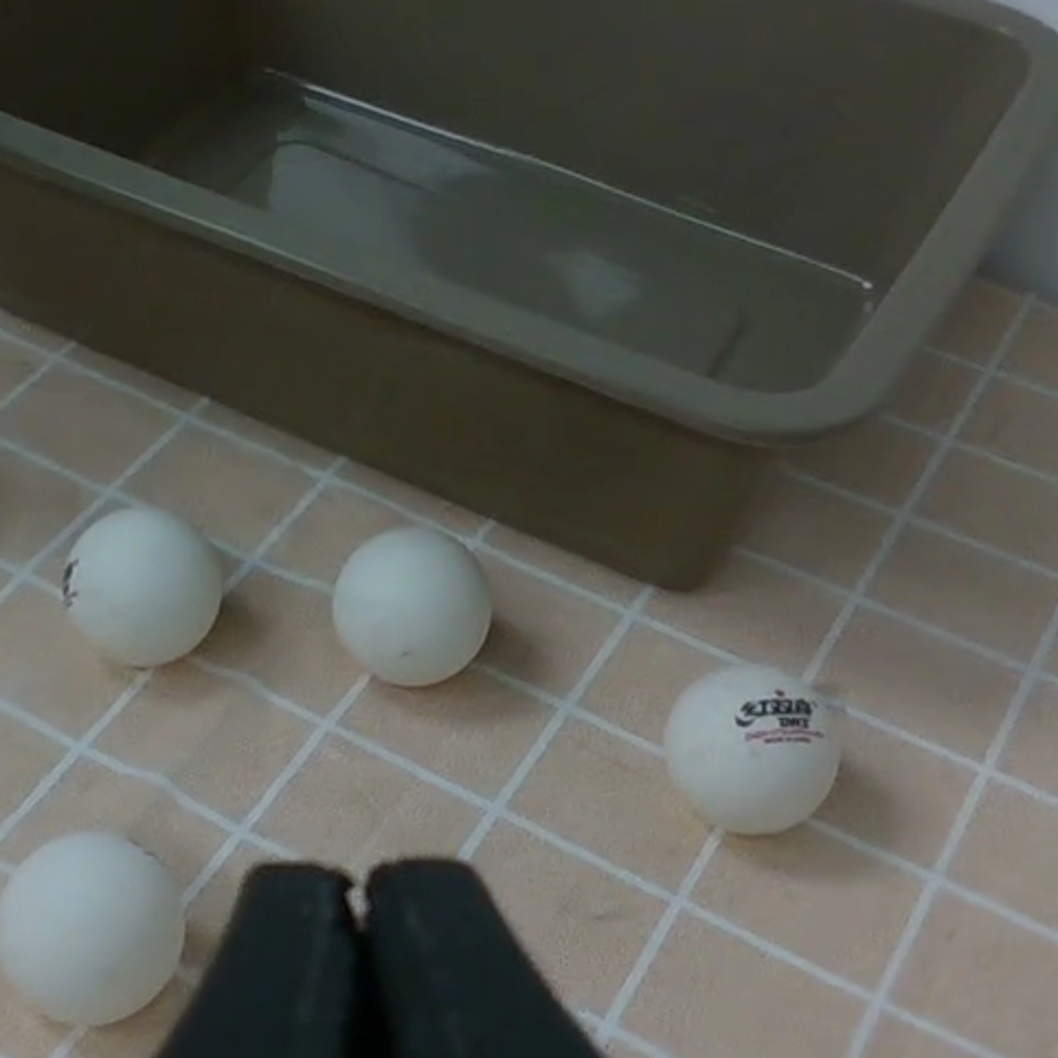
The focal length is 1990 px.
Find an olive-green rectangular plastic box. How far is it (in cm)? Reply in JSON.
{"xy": [503, 167], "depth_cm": 68.5}
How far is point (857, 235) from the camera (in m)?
0.638
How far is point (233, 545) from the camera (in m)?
0.544
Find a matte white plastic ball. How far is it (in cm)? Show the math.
Location: (93, 903)
Opposite edges: (21, 996), (156, 861)
Size in the image = sqrt((156 - 21)^2 + (996 - 861)^2) = 191 px
Physical size ≈ 3.9 cm
Depth = focal length * physical size / size in the image = 1990 * 3.9 / 191 = 40.6 cm
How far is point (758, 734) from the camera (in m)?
0.453
